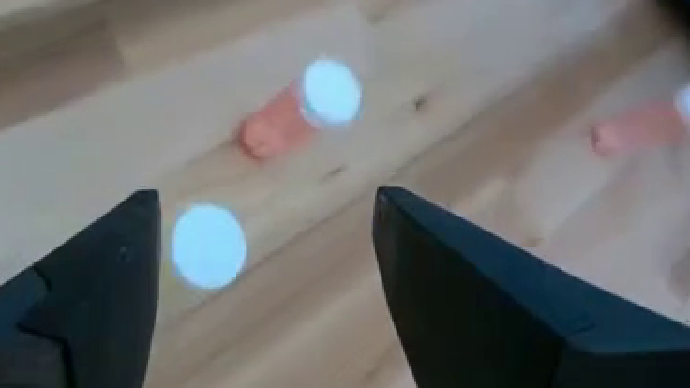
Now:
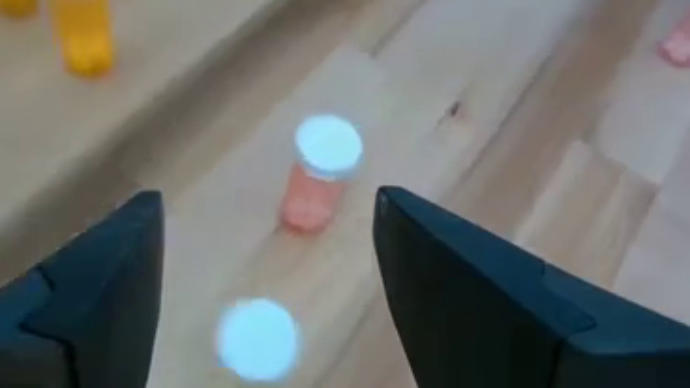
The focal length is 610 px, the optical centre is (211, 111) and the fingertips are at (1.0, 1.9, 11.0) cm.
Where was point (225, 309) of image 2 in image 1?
[180, 211]
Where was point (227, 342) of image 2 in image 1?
[178, 242]
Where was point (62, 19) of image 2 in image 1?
out of view
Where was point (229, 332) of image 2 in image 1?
[182, 233]
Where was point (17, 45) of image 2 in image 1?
out of view
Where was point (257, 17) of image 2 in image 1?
out of view
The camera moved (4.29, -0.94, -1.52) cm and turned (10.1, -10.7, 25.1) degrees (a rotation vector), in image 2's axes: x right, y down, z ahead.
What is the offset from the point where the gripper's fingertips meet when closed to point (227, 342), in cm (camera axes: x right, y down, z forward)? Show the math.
In image 1: (178, 242)
Lens distortion: small
With the camera's turn undone = (178, 242) rotated by (-10.1, 10.7, -25.1) degrees = (378, 336)
Shift in x = 378 - 227 = 151 px
Pixels from centre = 378 - 211 = 167 px
Depth = (focal length * move right - pixels from centre * move ahead) / shift = (610 * 4.29 - 167 * (-1.52)) / 151 = (2616.9 - (-253.84)) / 151 = 2870.74 / 151 = 19.0 cm
Right of the camera = (x - centre x) * depth / focal length = (227 - 211) * 19.0 / 610 = 0.5 cm
Down from the camera = (y - centre y) * depth / focal length = (342 - 111) * 19.0 / 610 = 7.2 cm
Offset = (right, down, depth) - fingertips = (0.5, 7.2, 19.0) - (1.0, 1.9, 11.0) = (-0.5, 5.3, 8.0) cm
Between the fingers? no
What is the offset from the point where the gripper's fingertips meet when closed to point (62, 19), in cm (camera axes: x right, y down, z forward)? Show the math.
In image 1: out of view, so can't triangulate
Depth by eye ~ 24.8 cm
Right of the camera = (x - centre x) * depth / focal length = (62 - 211) * 24.8 / 610 = -6.1 cm
Down from the camera = (y - centre y) * depth / focal length = (19 - 111) * 24.8 / 610 = -3.7 cm
Offset = (right, down, depth) - fingertips = (-6.1, -3.7, 24.8) - (1.0, 1.9, 11.0) = (-7.1, -5.6, 13.8) cm
Between the fingers? no
